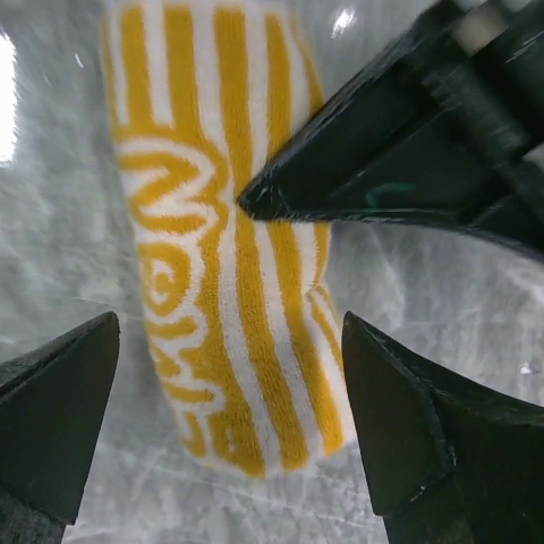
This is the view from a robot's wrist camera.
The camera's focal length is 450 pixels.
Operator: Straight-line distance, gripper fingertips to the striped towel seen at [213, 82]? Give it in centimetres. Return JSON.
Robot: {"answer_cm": 8.5}
